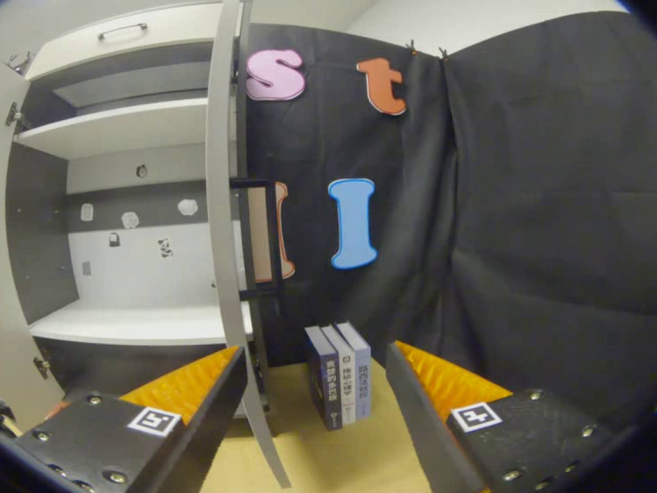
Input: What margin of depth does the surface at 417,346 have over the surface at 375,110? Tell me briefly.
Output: 0.227 m more distance.
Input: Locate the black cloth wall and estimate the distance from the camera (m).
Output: 540,217, 0.675 m
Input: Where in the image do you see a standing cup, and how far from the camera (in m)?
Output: I can't tell, because I don't see any standing cup.
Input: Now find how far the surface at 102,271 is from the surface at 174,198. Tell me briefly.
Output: About 0.317 m.
